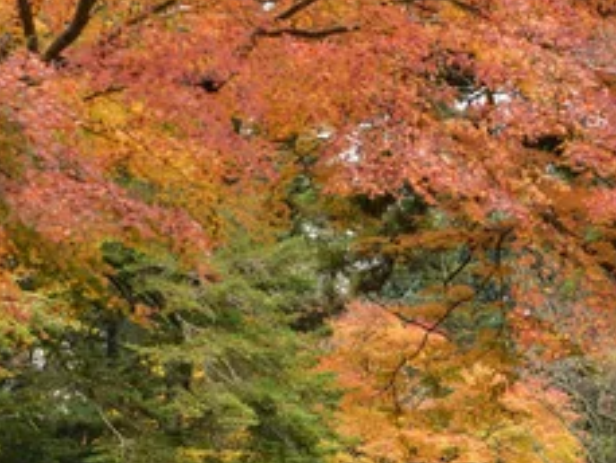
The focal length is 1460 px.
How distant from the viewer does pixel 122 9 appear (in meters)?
10.5

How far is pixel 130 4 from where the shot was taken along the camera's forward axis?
10.3m

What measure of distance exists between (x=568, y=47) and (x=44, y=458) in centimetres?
930

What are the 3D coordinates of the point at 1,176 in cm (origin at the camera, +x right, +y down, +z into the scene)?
(-164, -29, 783)

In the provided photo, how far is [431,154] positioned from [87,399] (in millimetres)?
8910

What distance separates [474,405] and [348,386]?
190 cm

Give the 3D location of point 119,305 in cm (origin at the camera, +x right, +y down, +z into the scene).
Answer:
(-177, 70, 1372)

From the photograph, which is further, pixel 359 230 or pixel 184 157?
pixel 359 230

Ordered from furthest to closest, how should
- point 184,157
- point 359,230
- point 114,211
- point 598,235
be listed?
point 359,230 → point 598,235 → point 184,157 → point 114,211

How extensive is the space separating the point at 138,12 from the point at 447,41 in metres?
2.09

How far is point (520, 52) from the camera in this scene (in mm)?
8818

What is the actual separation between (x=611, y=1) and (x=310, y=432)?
303 inches

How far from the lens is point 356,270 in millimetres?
17937

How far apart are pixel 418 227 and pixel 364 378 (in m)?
1.60

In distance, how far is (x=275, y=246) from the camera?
667 inches

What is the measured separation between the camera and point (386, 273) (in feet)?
50.6

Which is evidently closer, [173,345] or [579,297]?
[579,297]

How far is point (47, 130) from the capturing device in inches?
283

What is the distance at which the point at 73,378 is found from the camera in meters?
16.6

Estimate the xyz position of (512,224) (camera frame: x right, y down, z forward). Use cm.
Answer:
(153, -5, 1094)

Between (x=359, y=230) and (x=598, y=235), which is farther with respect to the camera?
(x=359, y=230)

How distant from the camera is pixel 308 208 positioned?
18242 millimetres

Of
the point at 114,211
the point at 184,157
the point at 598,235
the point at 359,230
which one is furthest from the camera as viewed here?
the point at 359,230
